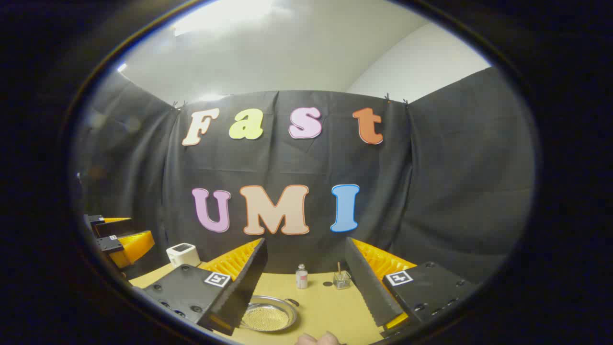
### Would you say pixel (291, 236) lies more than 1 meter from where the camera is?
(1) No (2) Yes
(1) No

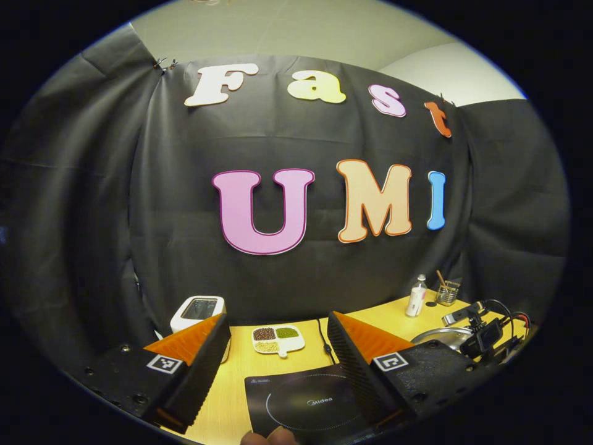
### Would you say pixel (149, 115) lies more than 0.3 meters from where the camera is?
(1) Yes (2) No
(1) Yes

